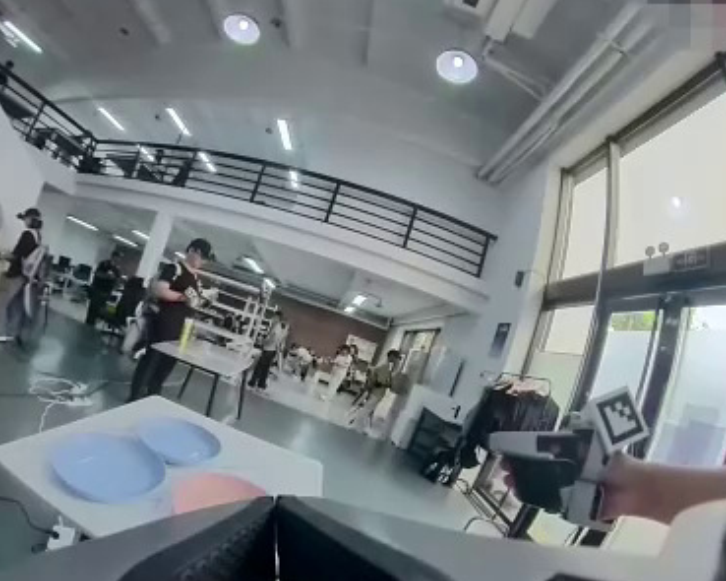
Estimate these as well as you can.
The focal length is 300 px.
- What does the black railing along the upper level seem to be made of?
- It seems to be made of metal.
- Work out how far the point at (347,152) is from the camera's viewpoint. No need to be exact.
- 560 cm.
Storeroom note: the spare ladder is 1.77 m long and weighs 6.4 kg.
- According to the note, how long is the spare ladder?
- 1.77 m
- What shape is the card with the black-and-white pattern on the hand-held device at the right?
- Square
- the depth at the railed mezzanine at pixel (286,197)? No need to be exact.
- It's about 524 cm away.
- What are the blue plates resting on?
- They are resting on a white tabletop.
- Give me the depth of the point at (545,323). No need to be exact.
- The camera is 389 cm from the point at (545,323).
